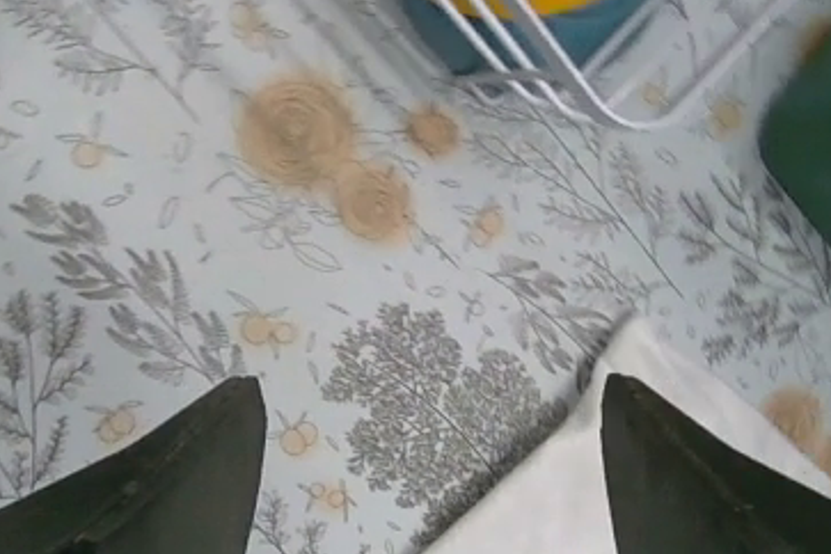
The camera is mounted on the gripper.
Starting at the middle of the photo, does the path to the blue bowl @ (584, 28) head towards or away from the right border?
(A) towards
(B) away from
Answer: A
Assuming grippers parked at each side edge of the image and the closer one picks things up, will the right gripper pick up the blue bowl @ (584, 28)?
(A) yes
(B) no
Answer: A
